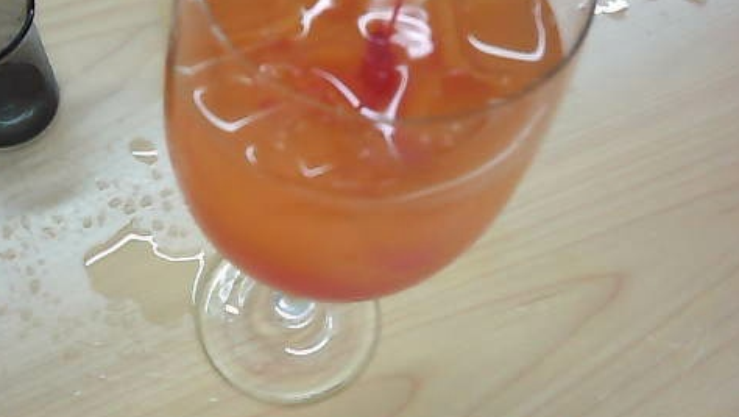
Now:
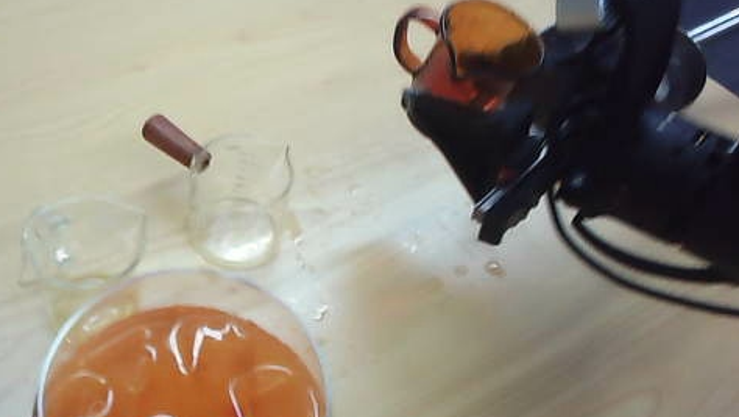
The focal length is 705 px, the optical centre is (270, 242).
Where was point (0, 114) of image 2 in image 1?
out of view
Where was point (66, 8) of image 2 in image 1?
out of view
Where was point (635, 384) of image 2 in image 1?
out of view
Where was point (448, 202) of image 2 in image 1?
out of view
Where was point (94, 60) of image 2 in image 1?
out of view
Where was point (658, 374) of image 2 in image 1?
out of view
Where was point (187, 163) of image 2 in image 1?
out of view
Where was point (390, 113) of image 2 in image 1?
out of view
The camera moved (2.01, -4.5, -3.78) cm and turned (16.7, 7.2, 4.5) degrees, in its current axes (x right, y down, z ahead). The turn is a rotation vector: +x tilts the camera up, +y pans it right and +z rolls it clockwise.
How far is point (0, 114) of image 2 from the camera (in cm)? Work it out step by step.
In image 1: out of view, so can't triangulate
Estimated depth ≈ 48.9 cm
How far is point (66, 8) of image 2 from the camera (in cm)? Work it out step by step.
In image 1: out of view, so can't triangulate
Estimated depth ≈ 57.4 cm
